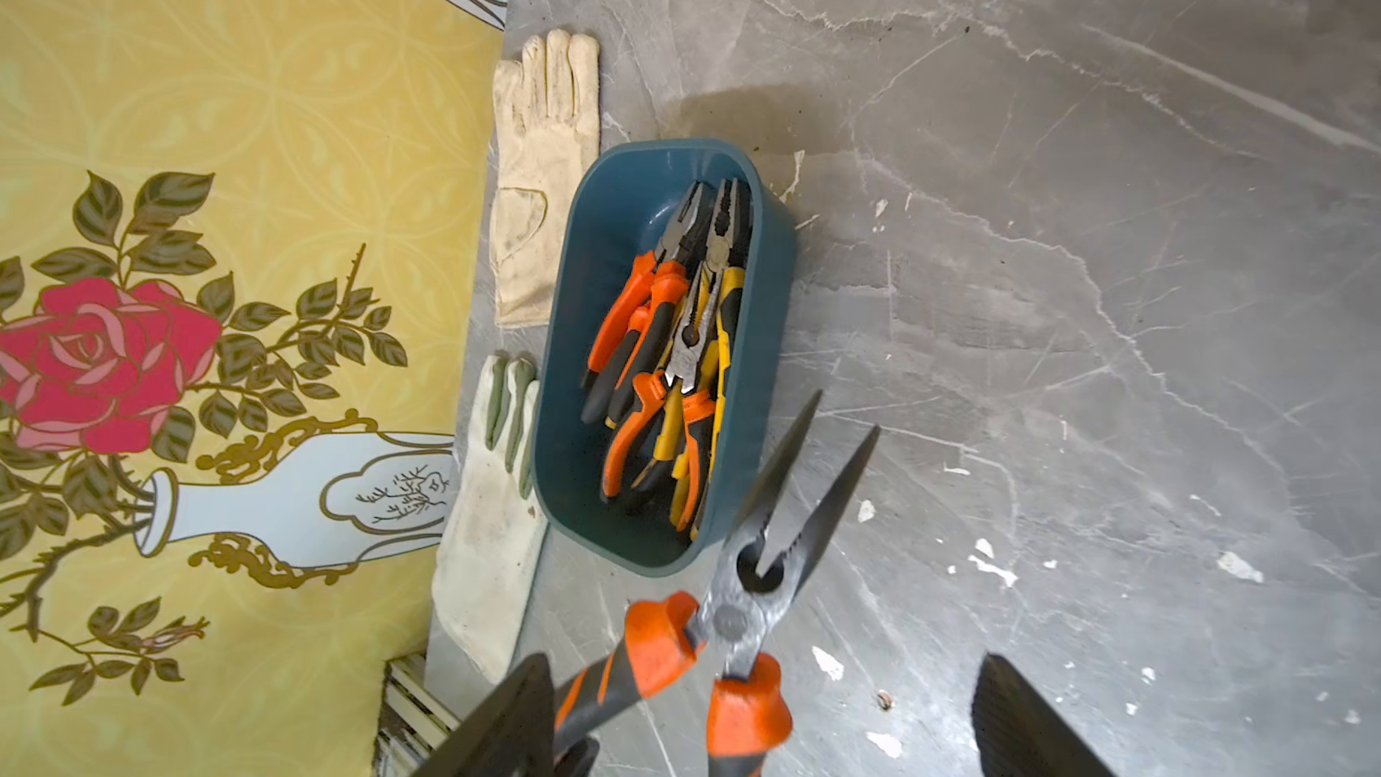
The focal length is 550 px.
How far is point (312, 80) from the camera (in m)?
0.459
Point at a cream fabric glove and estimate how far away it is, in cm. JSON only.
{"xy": [549, 85], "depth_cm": 49.0}
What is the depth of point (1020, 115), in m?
0.290
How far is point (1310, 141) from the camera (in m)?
0.230
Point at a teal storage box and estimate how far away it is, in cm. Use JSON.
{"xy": [635, 183], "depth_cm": 37.3}
